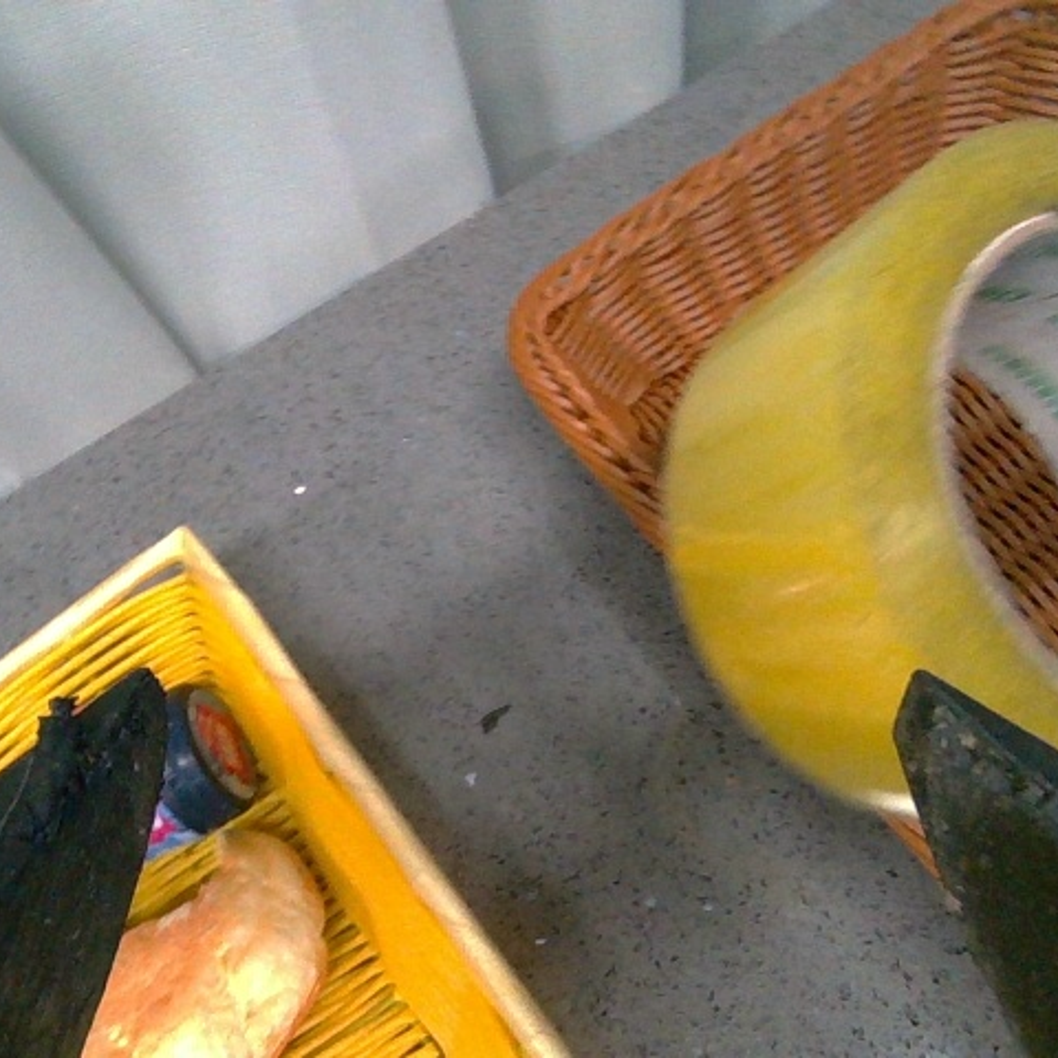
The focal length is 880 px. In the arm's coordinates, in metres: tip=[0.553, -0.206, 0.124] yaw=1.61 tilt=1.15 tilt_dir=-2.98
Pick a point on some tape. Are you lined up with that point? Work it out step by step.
Tape: at (836, 574)
Spot straight below the gripper: (645, 979)
Error right in the picture ≈ 0.049 m
Error up in the picture ≈ 0.042 m
Picture right, in the arm's axes = (cos(yaw), sin(yaw)) = (cos(1.61), sin(1.61)) = (-0.039, 0.999)
Picture up, in the arm's axes = (-sin(yaw), cos(yaw)) = (-0.999, -0.039)
Move = error right × picture right + error up × picture up = 0.049 × (-0.039, 0.999) + 0.042 × (-0.999, -0.039) = (-0.044, 0.047) m
Target = tip + move = (0.553, -0.206) + (-0.044, 0.047) = (0.509, -0.159) m
Length of the move = √((-0.044)² + 0.047²) = 0.064 m
Lined up (within 0.02 m)? 0.064 ≥ 0.02, so no
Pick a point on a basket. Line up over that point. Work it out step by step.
Basket: at (704, 289)
Spot straight below the gripper: (645, 979)
Error right in the picture ≈ 0.055 m
Error up in the picture ≈ 0.226 m
Picture right, in the arm's axes = (cos(yaw), sin(yaw)) = (cos(1.61), sin(1.61)) = (-0.039, 0.999)
Picture up, in the arm's axes = (-sin(yaw), cos(yaw)) = (-0.999, -0.039)
Move = error right × picture right + error up × picture up = 0.055 × (-0.039, 0.999) + 0.226 × (-0.999, -0.039) = (-0.228, 0.046) m
Target = tip + move = (0.553, -0.206) + (-0.228, 0.046) = (0.325, -0.160) m
Length of the move = √((-0.228)² + 0.046²) = 0.233 m
Already lined up (within 0.02 m)? 0.233 ≥ 0.02, so no
